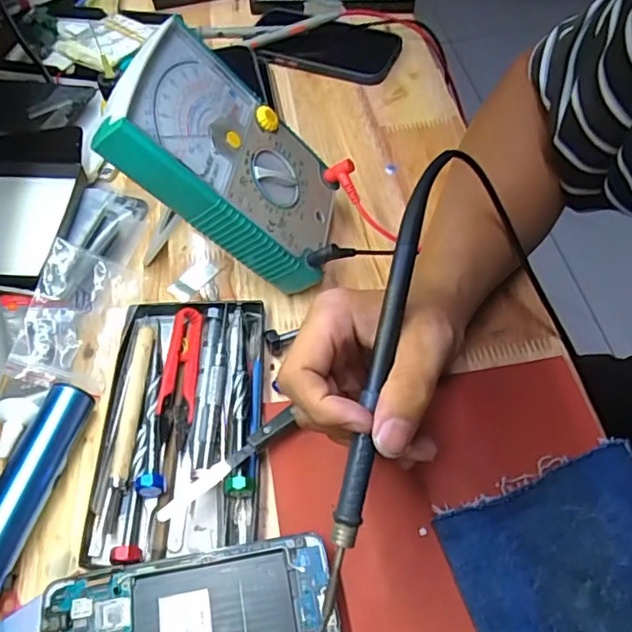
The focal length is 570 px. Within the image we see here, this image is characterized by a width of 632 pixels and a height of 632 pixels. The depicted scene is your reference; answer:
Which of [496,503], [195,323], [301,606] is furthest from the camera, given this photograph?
[195,323]

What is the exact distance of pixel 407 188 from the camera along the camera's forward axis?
1.557 feet

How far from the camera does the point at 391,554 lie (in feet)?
1.01

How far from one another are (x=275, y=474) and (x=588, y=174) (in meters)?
0.28

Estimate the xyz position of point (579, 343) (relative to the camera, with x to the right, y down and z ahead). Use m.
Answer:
(0.584, 0.063, 1.297)

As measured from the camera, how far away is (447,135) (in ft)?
1.65

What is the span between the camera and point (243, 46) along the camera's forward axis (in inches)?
21.82

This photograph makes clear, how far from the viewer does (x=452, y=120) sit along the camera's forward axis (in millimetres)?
513

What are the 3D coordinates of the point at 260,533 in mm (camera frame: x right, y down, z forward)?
(-33, 126, 326)

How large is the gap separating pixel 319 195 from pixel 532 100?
161mm

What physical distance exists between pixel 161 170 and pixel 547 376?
0.27 meters

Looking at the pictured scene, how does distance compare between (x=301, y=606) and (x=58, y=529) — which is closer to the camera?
(x=301, y=606)

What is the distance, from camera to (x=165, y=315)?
1.327 feet

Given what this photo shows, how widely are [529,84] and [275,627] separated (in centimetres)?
38.6

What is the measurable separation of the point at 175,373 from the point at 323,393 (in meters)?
0.14

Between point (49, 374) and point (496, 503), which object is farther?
point (49, 374)

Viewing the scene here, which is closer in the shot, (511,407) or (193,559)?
(193,559)

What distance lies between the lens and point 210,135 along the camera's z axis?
13.77 inches

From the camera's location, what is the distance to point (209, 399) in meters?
0.35

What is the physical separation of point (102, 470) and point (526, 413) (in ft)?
0.86

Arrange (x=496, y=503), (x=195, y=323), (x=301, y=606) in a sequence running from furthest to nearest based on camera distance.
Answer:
(x=195, y=323) → (x=496, y=503) → (x=301, y=606)

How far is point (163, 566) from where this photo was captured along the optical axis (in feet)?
0.97

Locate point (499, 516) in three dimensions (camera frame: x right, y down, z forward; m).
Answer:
(0.100, 0.110, 0.315)
